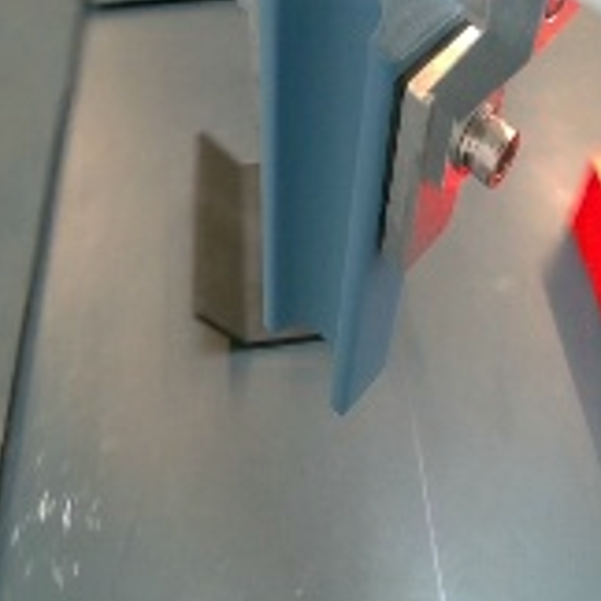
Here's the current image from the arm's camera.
Pixel (79, 543) and the fixture at (228, 242): which of them is farther from the lens? Answer in a sentence.
The fixture at (228, 242) is further away.
distance from camera to pixel (298, 246)? (in metres) Tell me briefly.
Estimated at 0.176 m.
What's the z-distance of pixel (365, 524) from the camera? (in metres) Answer in a sentence.
I'd say 0.332 m.
How far is pixel (528, 242) from where the picture was taken? (in metres) Answer in a sentence.
Its depth is about 0.412 m.
Please report the distance between the lens and pixel (380, 387). (in metres) Tell me briefly.
Estimated at 0.368 m.
ok so pixel (484, 302) and pixel (105, 524), which one is further away from the camera in this shot
Answer in a sentence.
Pixel (484, 302) is the more distant one.
